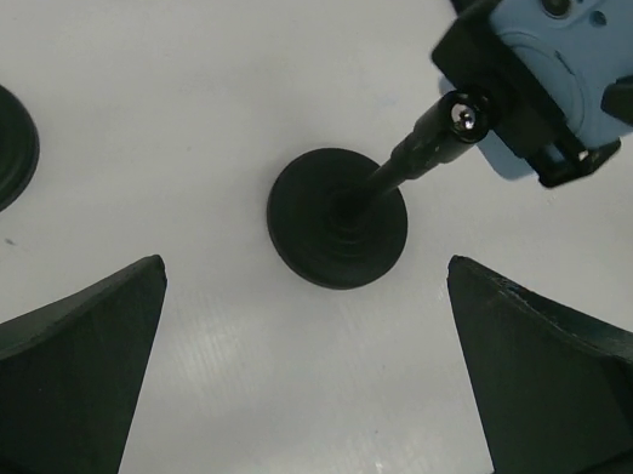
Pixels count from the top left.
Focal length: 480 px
How far forward of the tool tip is the black phone stand at pixel (337, 217), along the tool axis? No need to be exact. Spell it out. -> Fourteen centimetres
Tell me the along-axis distance from the gripper's tips to the light blue phone at pixel (581, 29). No need to be exact. Spell it out. -> Eight centimetres
In which lateral direction, left or right, does the black phone stand at pixel (337, 217) sit relative to the gripper? -> Right
Tell me if the tool tip is pointed at the light blue phone at pixel (581, 29) with no more than 5 centimetres of miss. Return a boolean. -> False
